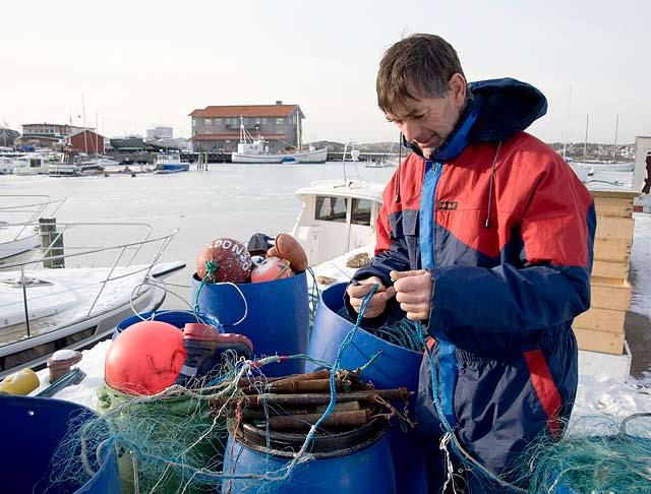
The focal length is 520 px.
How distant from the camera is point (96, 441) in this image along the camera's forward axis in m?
1.55

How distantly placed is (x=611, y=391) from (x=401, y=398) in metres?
3.21

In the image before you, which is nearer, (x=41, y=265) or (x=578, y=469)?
(x=578, y=469)

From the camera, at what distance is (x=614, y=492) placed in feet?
4.17

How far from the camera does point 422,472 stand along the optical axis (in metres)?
2.06

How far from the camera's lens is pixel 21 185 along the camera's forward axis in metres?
31.1

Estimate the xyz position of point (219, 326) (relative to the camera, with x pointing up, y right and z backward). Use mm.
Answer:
(-386, -514, -2520)

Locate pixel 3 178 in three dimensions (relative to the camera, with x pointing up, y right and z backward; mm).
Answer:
(5099, -23907, -38656)

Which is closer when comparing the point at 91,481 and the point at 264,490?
the point at 91,481

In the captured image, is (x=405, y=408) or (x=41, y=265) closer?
(x=405, y=408)

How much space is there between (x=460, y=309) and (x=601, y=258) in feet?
13.1

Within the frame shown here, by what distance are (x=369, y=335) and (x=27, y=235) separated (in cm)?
1112

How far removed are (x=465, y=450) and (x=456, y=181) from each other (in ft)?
2.80

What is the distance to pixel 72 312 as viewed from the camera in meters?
7.03

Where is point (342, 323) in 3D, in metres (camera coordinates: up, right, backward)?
(-0.31, 0.07, -2.13)

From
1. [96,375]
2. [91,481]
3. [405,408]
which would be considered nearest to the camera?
[91,481]

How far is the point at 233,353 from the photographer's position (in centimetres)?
216

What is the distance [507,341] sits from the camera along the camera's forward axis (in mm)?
1442

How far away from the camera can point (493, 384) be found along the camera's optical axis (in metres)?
1.57

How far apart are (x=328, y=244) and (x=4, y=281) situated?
5.80m

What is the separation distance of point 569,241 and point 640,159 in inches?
698

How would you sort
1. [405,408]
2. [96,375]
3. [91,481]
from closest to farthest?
[91,481] → [405,408] → [96,375]

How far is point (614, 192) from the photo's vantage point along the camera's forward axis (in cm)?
452
